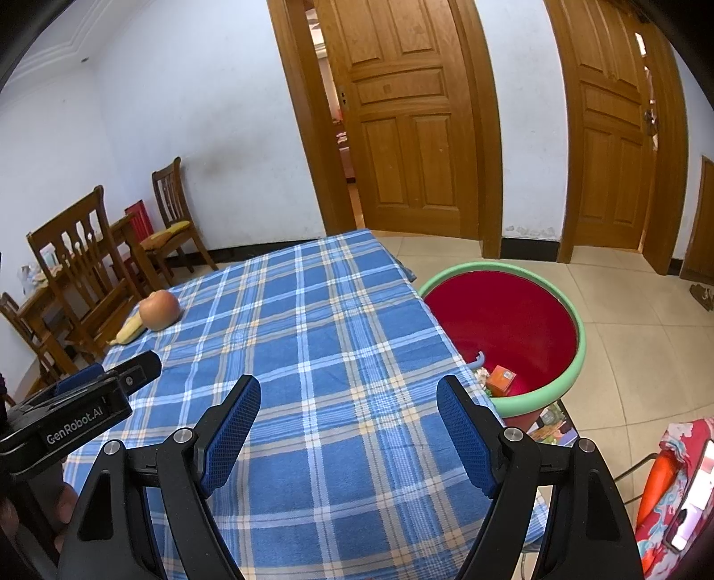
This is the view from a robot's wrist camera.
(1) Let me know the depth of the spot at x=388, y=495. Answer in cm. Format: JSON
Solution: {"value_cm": 16.5}
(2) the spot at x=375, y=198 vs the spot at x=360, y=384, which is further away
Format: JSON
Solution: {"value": "spot at x=375, y=198"}
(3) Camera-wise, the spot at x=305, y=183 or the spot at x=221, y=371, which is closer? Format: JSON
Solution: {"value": "spot at x=221, y=371"}
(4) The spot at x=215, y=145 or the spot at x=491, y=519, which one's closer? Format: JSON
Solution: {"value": "spot at x=491, y=519"}
